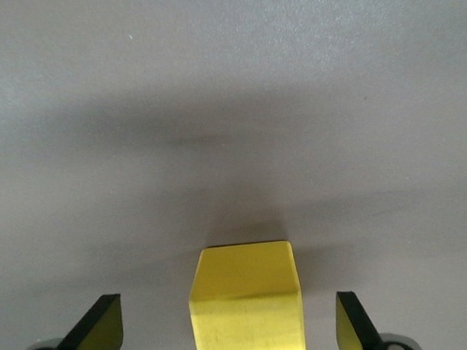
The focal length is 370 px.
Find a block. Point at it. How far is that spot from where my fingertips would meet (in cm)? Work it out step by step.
Where the fingertips would meet: pixel (229, 299), depth ≈ 16.4 cm
Block: pixel (249, 326), depth ≈ 16.2 cm
Forward = object depth − fingertip depth = 16.2 − 16.4 = -0.2 cm
Right of the fingertips ≈ 0.9 cm
Down from the fingertips ≈ 1.2 cm
Straight-line distance = √(forward² + right² + down²) = √((-0.2)² + 0.9² + 1.2²) = 1.5 cm
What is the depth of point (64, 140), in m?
0.19
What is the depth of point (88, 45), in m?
0.17
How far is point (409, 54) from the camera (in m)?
0.17
